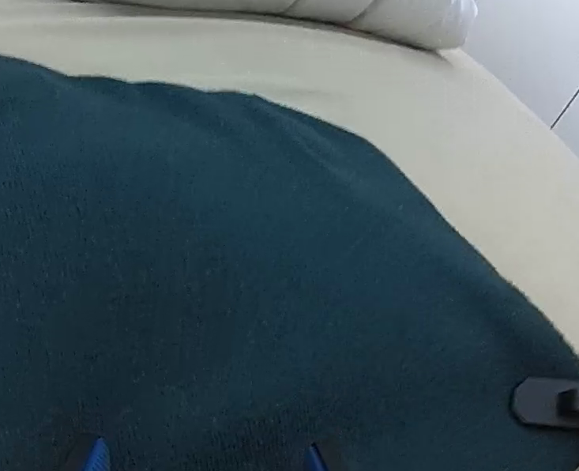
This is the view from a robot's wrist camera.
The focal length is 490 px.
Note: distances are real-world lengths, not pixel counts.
Q: how far between the spot at x=23, y=163 and the spot at x=216, y=170
A: ~0.081 metres.
Q: how far between the spot at x=524, y=65 and the spot at x=396, y=328
A: ~1.477 metres.
Q: how far between the spot at x=476, y=457 and the spot at x=289, y=15
A: ~0.438 metres.
Q: I need to know which is nearer the camera, the spot at x=289, y=15 or the spot at x=23, y=163.
A: The spot at x=23, y=163.
Q: Okay, the spot at x=216, y=170 versus the spot at x=476, y=457: which one's closer to the camera?
A: The spot at x=476, y=457.
Q: How far is the spot at x=396, y=328 from me, looking through this camera?
A: ~0.181 metres.
Q: At what distance from the camera does the spot at x=109, y=63 appear?
A: ~0.280 metres.
Q: What distance is the spot at x=524, y=65 from the camera at?
A: ~1.339 metres.
